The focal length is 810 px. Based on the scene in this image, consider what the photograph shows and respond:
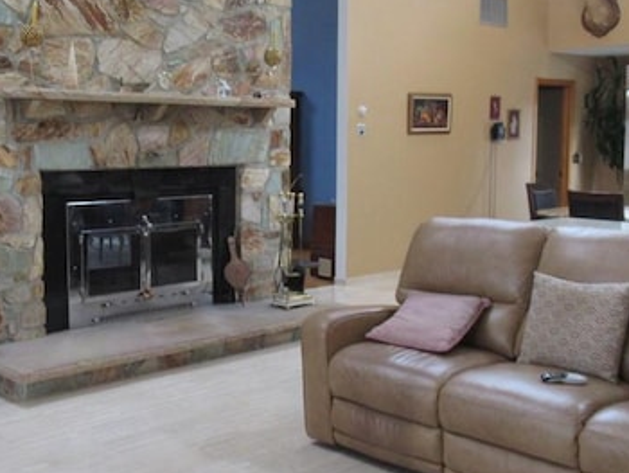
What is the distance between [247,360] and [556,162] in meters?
6.27

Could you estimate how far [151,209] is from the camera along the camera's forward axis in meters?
5.43

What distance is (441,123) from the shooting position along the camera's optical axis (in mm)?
8008

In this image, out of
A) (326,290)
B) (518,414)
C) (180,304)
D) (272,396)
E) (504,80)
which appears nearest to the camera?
(518,414)

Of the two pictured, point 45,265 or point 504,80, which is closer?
point 45,265

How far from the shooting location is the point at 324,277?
756 centimetres

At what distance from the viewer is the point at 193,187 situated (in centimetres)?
568

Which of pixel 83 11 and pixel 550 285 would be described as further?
pixel 83 11

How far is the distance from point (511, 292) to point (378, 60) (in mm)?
4197

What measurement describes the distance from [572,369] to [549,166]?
7.25 metres

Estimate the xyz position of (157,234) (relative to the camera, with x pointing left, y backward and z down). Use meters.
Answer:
(1.07, -5.50, -0.01)

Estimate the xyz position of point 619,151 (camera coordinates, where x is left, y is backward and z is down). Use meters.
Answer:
(-3.58, -9.91, -1.01)

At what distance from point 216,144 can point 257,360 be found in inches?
63.8

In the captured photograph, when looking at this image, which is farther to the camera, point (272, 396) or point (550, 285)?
point (272, 396)

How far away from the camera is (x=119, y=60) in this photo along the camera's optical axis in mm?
5096

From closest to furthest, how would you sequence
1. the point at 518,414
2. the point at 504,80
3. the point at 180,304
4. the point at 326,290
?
the point at 518,414 < the point at 180,304 < the point at 326,290 < the point at 504,80

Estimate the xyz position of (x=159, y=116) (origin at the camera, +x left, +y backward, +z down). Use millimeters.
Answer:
(1034, -5328, -801)

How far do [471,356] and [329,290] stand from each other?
359cm

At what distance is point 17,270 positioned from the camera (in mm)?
4727

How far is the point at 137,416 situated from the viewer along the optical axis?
3980 millimetres

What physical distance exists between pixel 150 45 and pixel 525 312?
307 centimetres

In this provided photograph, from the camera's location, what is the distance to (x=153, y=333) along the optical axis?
4.98 m

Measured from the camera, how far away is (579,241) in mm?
3446
